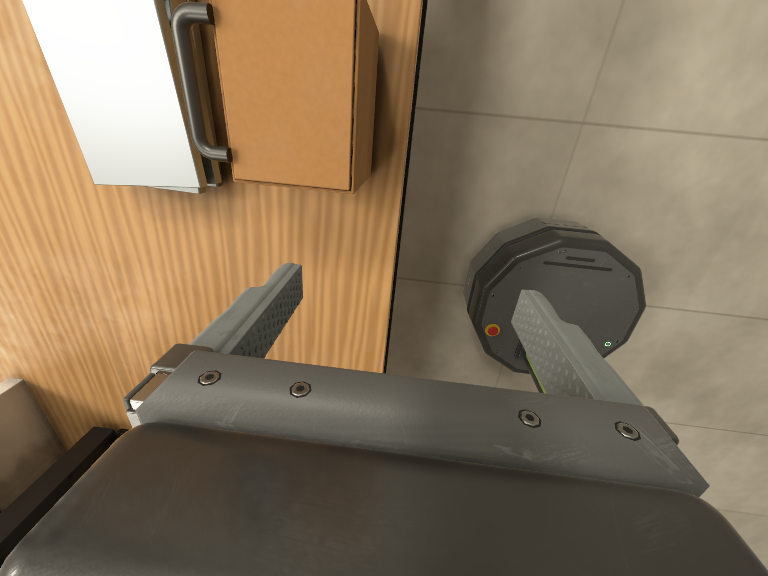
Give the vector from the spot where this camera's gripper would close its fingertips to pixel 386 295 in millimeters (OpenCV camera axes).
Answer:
(-9, 8, 295)

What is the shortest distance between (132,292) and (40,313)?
0.632ft

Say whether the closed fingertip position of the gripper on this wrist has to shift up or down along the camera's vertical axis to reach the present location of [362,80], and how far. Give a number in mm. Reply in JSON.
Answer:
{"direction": "up", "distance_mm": 172}

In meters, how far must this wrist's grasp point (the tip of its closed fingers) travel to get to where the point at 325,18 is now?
0.21

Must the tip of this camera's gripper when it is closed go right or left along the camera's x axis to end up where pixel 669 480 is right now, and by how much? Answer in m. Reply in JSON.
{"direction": "right", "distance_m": 0.040}

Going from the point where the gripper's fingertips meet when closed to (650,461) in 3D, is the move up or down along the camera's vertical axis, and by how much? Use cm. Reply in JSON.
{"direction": "down", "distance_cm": 3.1}

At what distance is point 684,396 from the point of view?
1417 mm

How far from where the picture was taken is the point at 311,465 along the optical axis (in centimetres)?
5.4

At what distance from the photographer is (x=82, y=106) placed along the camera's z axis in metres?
0.33

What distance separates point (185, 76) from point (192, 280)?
0.31 meters

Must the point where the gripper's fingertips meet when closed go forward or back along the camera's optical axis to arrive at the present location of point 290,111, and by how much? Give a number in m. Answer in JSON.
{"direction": "forward", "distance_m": 0.087}

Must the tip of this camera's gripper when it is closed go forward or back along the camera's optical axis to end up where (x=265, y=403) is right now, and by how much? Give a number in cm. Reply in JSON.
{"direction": "back", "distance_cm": 9.8}

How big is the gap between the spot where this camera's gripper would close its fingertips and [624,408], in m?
0.10

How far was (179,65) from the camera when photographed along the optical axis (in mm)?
236

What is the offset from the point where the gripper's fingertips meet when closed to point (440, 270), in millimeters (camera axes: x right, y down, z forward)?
(211, -72, 1079)

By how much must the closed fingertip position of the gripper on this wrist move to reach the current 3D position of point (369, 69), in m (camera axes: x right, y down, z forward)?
(-0.026, -0.201, 0.122)

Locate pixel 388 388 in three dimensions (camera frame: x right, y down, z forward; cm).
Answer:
(0.1, 2.3, 7.2)

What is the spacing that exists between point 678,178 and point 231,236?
4.393 ft

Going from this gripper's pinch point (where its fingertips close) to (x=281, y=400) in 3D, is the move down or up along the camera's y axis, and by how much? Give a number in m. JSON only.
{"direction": "down", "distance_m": 0.021}

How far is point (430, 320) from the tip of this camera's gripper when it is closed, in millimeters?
1211
